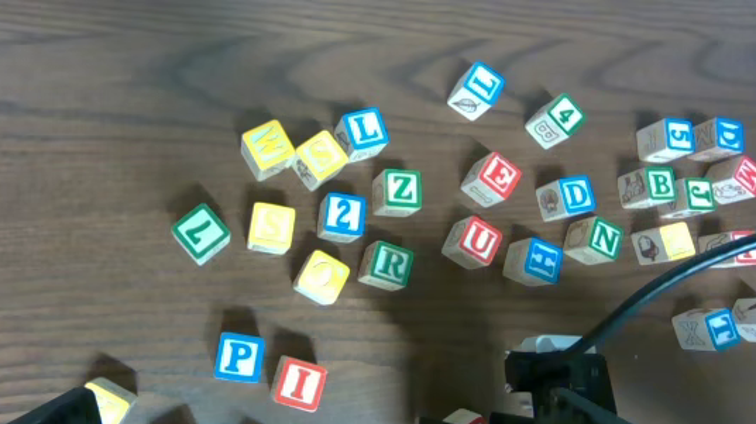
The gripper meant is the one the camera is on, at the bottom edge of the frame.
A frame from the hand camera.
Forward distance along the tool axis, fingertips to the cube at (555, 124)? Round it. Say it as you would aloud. Thirty-three centimetres
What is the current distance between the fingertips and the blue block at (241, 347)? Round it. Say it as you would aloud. Twenty-two centimetres
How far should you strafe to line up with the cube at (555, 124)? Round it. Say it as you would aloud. Right: twenty-one centimetres
